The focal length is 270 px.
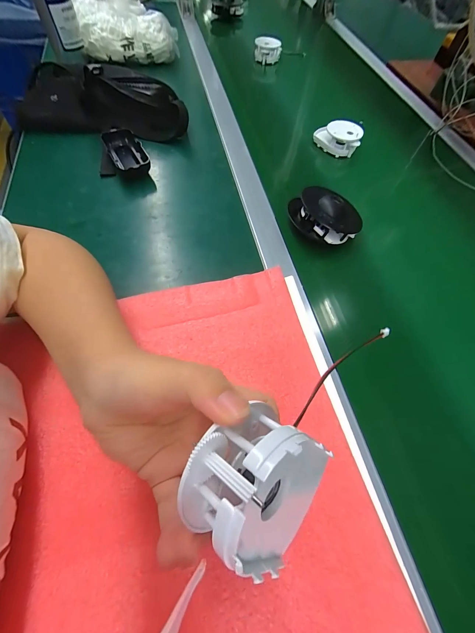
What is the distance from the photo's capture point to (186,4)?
80.8 centimetres

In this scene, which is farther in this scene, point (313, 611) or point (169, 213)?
point (169, 213)

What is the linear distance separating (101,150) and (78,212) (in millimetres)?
125

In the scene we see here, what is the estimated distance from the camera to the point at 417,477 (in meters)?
1.111

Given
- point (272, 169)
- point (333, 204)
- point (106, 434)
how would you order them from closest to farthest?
1. point (106, 434)
2. point (333, 204)
3. point (272, 169)

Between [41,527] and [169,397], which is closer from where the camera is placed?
[169,397]

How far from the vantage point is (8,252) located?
227 mm

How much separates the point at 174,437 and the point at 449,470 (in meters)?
1.374

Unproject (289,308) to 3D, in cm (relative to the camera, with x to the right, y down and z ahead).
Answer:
(5.9, -0.9, 31.1)

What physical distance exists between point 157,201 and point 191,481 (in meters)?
0.410

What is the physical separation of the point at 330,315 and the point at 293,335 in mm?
895

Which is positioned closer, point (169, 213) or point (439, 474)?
point (169, 213)

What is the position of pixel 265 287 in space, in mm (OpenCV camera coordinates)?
(34, -35, 328)

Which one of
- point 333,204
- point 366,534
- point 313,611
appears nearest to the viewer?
point 313,611

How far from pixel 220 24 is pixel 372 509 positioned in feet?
4.126

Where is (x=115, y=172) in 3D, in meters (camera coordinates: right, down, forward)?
(-0.198, -0.233, 0.445)

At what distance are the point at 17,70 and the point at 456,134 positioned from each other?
180.2 centimetres

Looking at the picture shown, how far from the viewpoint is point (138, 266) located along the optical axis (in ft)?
1.185

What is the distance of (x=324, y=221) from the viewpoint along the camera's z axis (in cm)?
35.6

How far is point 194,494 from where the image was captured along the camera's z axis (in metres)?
0.114

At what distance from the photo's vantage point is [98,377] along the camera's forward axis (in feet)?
0.525

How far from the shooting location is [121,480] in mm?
231

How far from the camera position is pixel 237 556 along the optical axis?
0.096m
